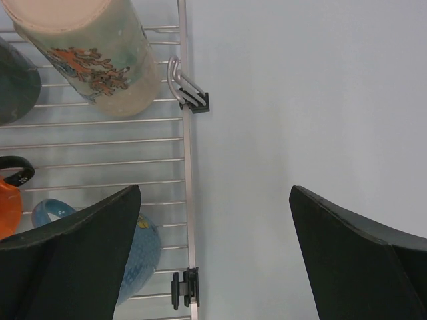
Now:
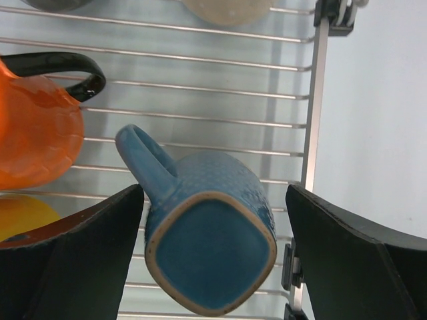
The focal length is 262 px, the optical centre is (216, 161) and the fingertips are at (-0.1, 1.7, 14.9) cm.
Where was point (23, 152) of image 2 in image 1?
out of view
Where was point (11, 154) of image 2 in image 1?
out of view
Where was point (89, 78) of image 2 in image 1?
[21, 170]
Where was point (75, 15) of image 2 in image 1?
[15, 125]
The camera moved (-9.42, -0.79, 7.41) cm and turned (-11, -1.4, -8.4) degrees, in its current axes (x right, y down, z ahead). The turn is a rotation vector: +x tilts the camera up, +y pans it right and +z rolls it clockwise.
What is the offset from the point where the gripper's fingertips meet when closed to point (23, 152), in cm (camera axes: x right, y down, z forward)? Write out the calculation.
In image 1: out of view, so can't triangulate
Depth by eye ≈ 14.2 cm
Right of the camera = (x − centre x) × depth ÷ focal length = (23 − 216) × 14.2 ÷ 262 = -10.5 cm
Down from the camera = (y − centre y) × depth ÷ focal length = (152 − 161) × 14.2 ÷ 262 = -0.5 cm
Offset = (right, down, depth) − fingertips = (-10.5, -0.5, 14.2) − (-0.1, 1.7, 14.9) = (-10.4, -2.2, -0.7) cm
Between the fingers? no
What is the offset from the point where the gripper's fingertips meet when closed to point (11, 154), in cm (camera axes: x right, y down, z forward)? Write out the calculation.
In image 1: out of view, so can't triangulate
Depth by eye ≈ 13.3 cm
Right of the camera ≈ -10.6 cm
Down from the camera ≈ -0.4 cm
Offset = (right, down, depth) − fingertips = (-10.6, -0.4, 13.3) − (-0.1, 1.7, 14.9) = (-10.5, -2.1, -1.6) cm
Between the fingers? no
